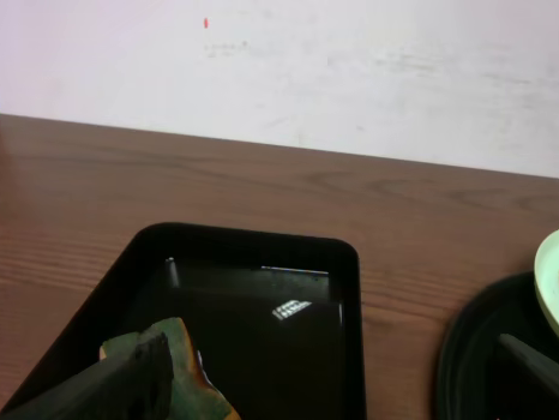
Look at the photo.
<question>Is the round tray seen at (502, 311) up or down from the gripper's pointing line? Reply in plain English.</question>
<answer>In the gripper's own frame, the vertical direction toward the round tray seen at (502, 311) is down.</answer>
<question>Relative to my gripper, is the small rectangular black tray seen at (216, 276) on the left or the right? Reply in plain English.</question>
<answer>The lateral correction needed for the small rectangular black tray seen at (216, 276) is to the left.</answer>
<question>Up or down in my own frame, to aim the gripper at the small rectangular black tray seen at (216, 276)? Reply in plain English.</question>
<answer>In the end effector's frame, pointing straight at the small rectangular black tray seen at (216, 276) requires the gripper to move down.</answer>
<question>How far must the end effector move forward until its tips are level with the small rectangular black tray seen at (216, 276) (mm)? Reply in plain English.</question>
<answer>The remaining forward travel before the fingers are even with the small rectangular black tray seen at (216, 276) is 215 mm.</answer>
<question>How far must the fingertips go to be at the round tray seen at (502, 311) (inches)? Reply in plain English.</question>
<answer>The round tray seen at (502, 311) lies roughly 11.3 in from the fingertips.</answer>
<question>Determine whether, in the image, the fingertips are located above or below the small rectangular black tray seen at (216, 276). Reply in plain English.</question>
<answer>In the image, the fingertips are below the small rectangular black tray seen at (216, 276).</answer>
